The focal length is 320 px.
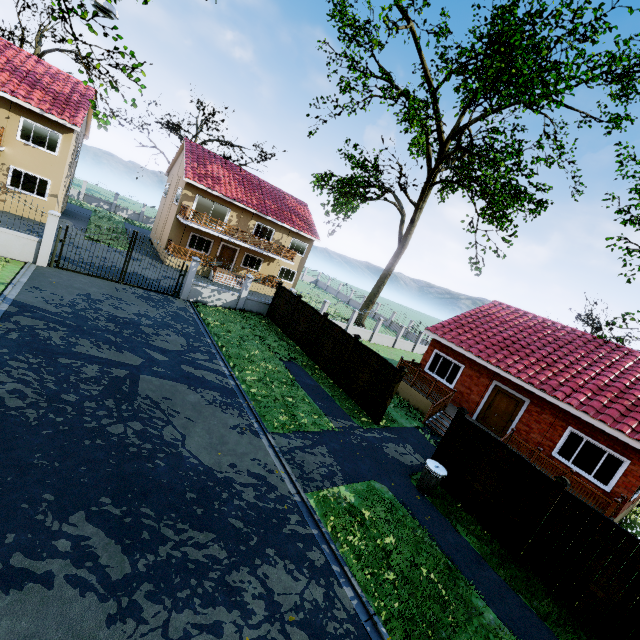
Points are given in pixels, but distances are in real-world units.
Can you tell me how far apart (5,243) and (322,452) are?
15998 mm

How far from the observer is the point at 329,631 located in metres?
5.21

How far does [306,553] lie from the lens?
638cm

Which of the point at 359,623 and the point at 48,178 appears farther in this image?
the point at 48,178

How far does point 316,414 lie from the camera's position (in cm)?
1155

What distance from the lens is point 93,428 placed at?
23.3 feet

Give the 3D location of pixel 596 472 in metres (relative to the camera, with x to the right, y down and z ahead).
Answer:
(10.58, 5.84, 12.25)

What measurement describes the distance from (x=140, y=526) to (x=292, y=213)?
30275mm

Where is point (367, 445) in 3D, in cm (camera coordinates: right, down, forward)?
(165, 435, 1110)

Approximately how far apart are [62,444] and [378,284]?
2999 cm

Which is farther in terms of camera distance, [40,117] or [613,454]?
[40,117]

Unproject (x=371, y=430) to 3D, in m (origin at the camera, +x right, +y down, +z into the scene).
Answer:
(1.97, 4.23, 12.26)

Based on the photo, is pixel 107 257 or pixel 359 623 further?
pixel 107 257

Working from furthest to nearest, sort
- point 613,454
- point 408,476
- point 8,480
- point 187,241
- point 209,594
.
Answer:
point 187,241 → point 613,454 → point 408,476 → point 8,480 → point 209,594

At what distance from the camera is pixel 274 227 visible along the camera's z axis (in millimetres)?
30375

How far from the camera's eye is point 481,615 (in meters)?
6.55

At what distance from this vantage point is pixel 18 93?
18.8 metres

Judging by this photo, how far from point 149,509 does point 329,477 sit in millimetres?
4525

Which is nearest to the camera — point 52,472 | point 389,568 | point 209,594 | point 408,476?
point 209,594

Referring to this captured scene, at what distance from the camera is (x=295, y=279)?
33.7m

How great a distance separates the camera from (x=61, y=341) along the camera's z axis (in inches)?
382

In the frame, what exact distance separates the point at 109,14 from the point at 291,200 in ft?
89.7

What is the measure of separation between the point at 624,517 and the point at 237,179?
33782 mm
